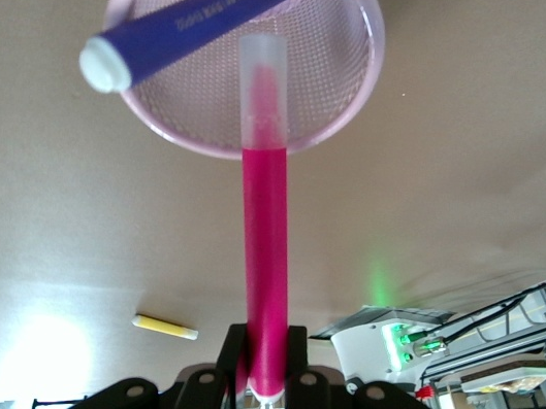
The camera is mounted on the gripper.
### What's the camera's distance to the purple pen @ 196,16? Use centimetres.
11.6 centimetres.

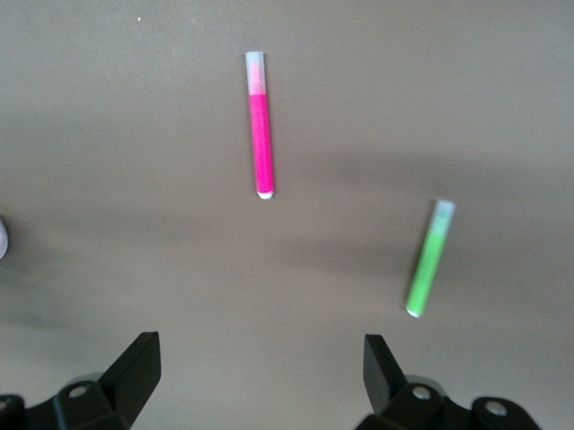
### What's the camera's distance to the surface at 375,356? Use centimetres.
12.7 centimetres.

